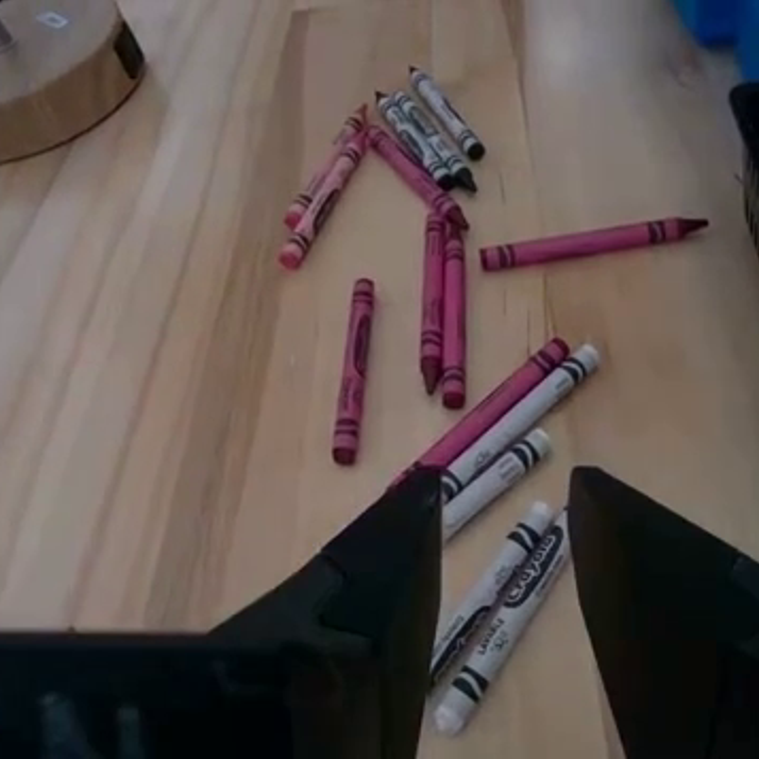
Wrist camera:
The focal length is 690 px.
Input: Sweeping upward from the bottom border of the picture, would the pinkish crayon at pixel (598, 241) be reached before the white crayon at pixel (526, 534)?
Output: no
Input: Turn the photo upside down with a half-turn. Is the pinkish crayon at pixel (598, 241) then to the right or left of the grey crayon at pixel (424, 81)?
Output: left
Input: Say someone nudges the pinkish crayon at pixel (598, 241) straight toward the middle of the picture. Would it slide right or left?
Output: left
